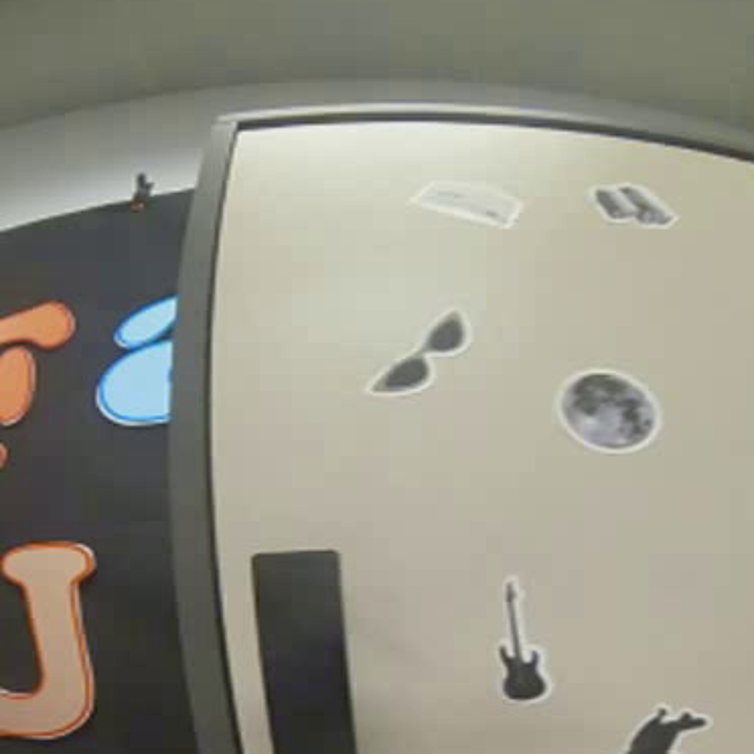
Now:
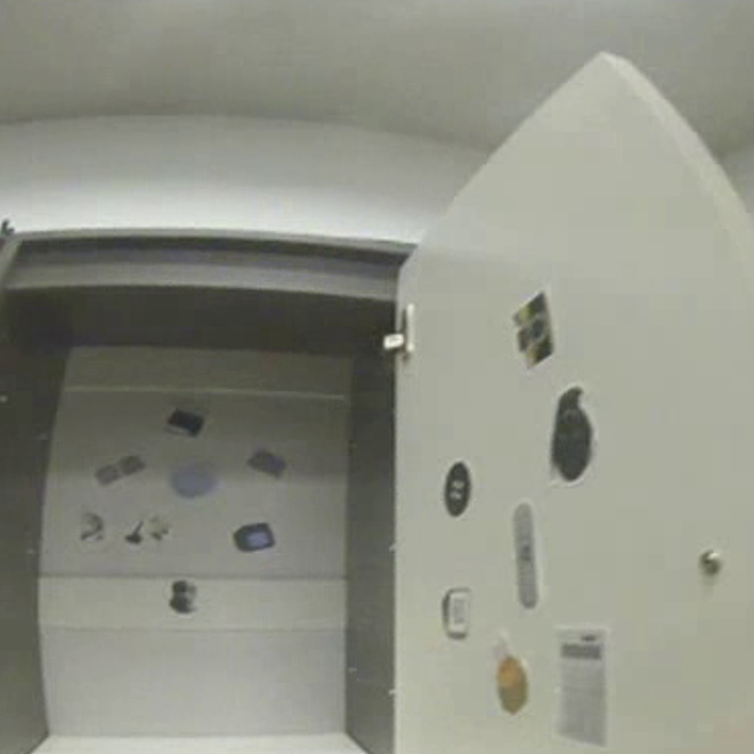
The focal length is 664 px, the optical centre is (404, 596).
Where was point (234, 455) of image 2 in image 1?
hidden
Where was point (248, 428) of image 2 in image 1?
hidden
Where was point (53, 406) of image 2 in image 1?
hidden
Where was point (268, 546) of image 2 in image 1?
hidden
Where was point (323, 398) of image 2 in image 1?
hidden
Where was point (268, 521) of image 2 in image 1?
hidden
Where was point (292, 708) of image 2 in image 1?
hidden
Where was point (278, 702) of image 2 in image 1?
hidden
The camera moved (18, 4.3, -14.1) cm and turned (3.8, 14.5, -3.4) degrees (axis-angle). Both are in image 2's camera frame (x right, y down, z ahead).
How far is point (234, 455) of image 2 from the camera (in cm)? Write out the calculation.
Match in image 1: hidden, so can't triangulate
Depth by eye ≈ 75.2 cm
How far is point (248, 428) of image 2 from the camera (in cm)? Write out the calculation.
Match in image 1: hidden, so can't triangulate
Depth by eye ≈ 75.6 cm
